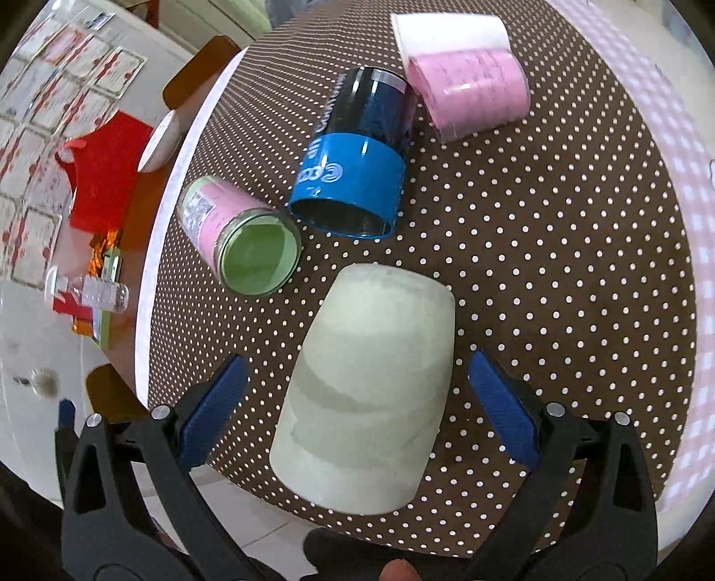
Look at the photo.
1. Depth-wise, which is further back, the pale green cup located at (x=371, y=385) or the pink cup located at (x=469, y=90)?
The pink cup.
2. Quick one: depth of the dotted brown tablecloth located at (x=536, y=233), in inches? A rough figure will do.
5 in.
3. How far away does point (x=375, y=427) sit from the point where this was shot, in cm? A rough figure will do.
9 cm.
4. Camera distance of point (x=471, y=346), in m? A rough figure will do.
0.14 m.
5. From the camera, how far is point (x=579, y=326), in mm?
113 mm.
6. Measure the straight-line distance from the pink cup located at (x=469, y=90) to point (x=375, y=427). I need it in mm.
176 mm.
